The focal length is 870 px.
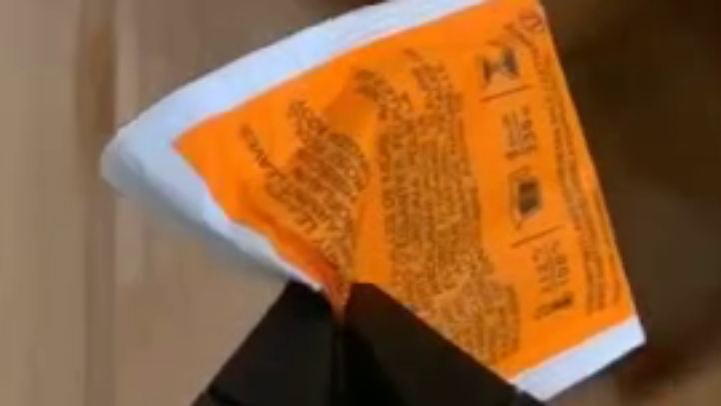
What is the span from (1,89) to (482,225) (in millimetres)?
224

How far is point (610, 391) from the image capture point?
8.27 inches

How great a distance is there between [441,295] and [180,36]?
184 millimetres

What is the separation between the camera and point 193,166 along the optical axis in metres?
0.10

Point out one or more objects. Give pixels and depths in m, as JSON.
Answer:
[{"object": "orange-and-white tea sachet", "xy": [393, 193], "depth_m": 0.116}]

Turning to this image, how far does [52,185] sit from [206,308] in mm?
72

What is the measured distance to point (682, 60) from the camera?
0.723 feet

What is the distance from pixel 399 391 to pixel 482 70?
0.06m

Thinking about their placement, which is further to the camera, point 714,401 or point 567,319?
point 714,401

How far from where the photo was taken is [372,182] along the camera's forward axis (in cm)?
11.4

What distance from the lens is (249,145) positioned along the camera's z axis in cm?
10.7

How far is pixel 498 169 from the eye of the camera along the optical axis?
124 millimetres

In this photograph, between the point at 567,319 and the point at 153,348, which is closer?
the point at 567,319

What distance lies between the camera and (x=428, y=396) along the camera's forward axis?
75mm

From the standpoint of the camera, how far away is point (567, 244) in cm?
12.8

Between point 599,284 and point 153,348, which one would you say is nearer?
point 599,284

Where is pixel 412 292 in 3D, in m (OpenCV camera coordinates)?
(0.006, 0.012, 0.116)

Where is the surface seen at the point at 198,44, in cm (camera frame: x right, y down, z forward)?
(-5.2, -5.1, 27.2)
